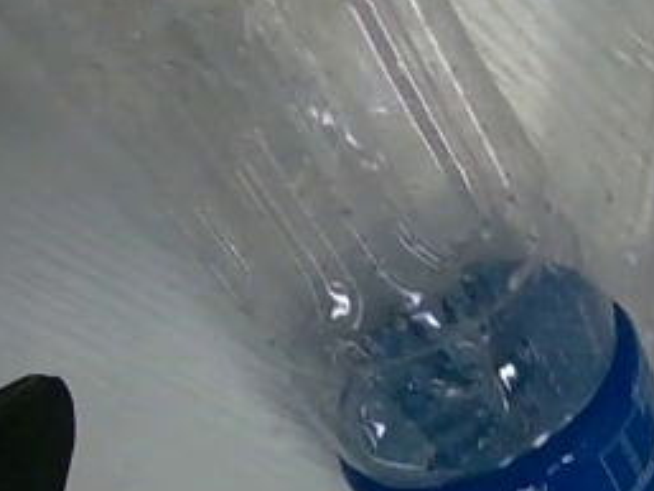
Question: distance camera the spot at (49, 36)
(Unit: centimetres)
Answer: 18.2 centimetres or so.

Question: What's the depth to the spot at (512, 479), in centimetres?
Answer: 18.2 centimetres, roughly.

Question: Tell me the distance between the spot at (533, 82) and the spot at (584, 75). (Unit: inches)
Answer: Roughly 0.5 inches in a straight line.

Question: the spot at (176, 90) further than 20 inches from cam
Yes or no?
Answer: No.

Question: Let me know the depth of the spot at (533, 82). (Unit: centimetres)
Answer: About 21.2 centimetres from the camera.

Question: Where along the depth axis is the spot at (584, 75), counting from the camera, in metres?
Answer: Roughly 0.214 metres from the viewpoint.

